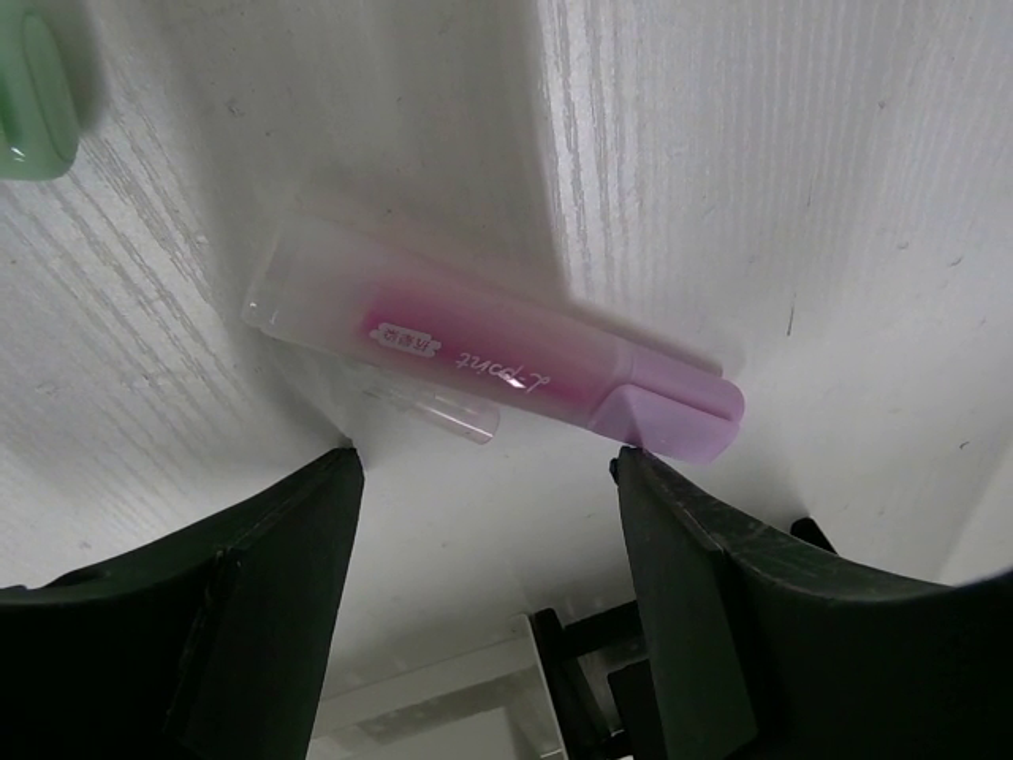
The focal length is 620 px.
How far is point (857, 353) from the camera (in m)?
0.168
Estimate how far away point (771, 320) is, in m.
0.151
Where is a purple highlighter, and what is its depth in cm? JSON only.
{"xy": [350, 296], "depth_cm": 11.1}
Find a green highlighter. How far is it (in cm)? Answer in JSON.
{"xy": [40, 130], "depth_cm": 7.9}
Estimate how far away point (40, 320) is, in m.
0.108
